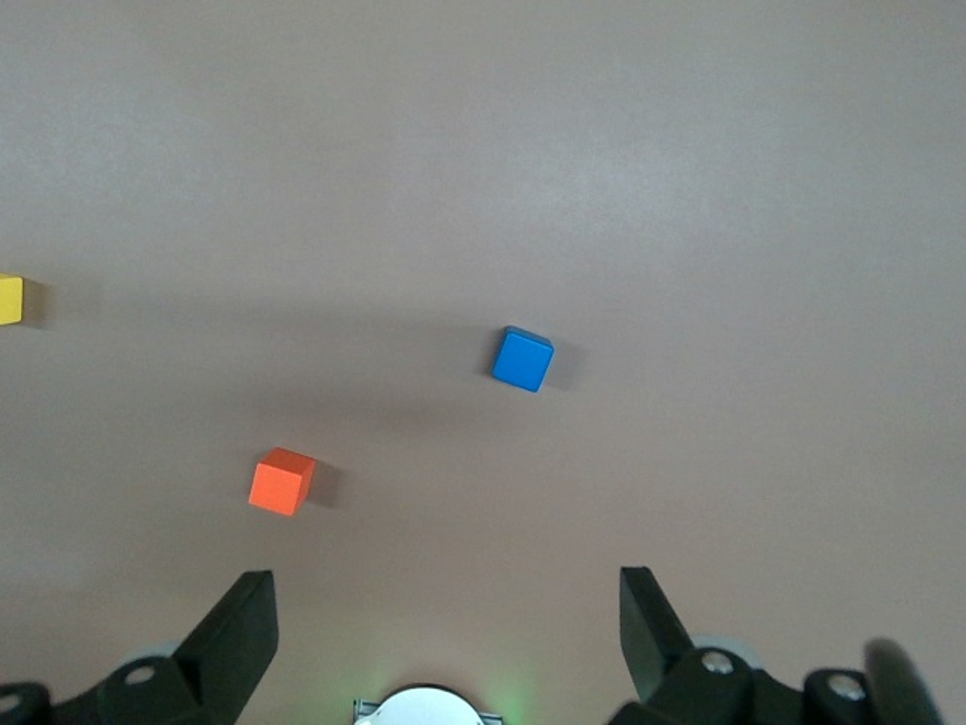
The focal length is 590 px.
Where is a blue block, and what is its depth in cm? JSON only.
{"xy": [524, 355], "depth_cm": 58.2}
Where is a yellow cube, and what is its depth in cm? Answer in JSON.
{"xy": [11, 286], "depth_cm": 61.5}
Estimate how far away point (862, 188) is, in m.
0.585
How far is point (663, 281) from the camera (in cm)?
61.1
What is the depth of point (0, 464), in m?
0.678
